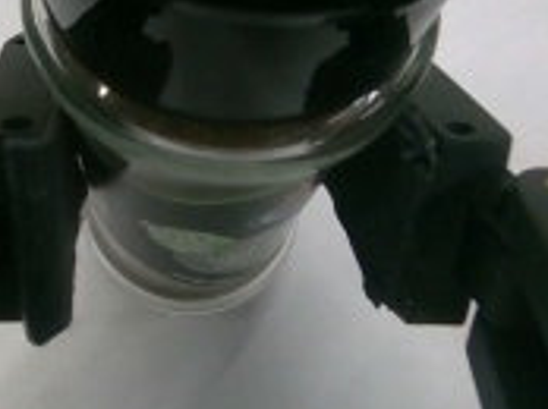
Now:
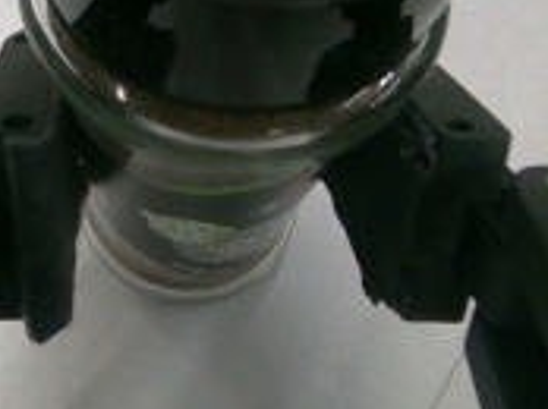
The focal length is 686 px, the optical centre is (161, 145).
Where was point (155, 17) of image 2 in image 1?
on the gripper
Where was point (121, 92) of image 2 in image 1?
on the gripper
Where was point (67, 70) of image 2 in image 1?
on the gripper
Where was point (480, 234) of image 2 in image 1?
on the gripper
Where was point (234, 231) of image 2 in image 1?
on the gripper
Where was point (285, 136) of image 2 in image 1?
on the gripper
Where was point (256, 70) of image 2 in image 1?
on the gripper
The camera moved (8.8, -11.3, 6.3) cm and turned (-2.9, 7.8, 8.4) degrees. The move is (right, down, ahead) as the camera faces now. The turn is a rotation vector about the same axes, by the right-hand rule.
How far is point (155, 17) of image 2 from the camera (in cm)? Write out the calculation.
In image 1: it moves with the camera, so can't triangulate
Depth by eye ≈ 4.3 cm
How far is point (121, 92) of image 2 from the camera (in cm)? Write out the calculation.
In image 1: it moves with the camera, so can't triangulate
Depth by eye ≈ 5.6 cm
